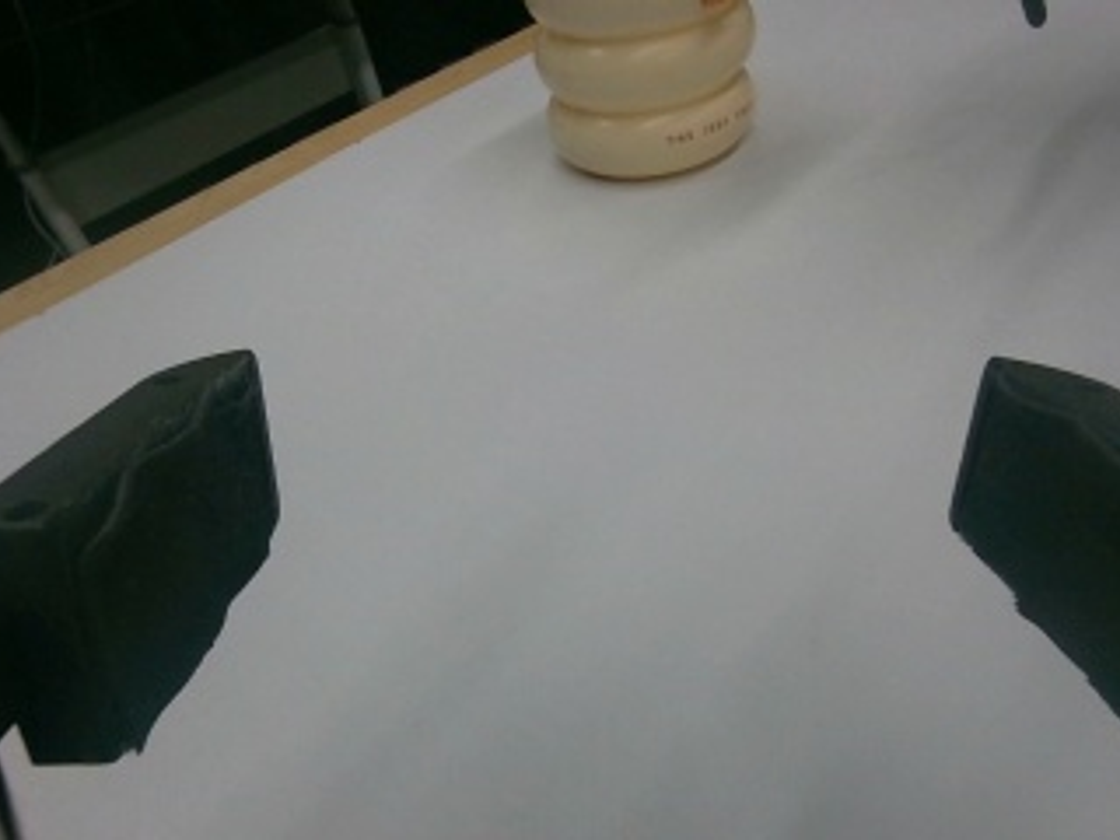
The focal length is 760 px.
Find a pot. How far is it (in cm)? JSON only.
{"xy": [642, 89], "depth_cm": 33.2}
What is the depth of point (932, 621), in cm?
18.1
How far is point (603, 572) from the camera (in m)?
0.208
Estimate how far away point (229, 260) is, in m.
0.385
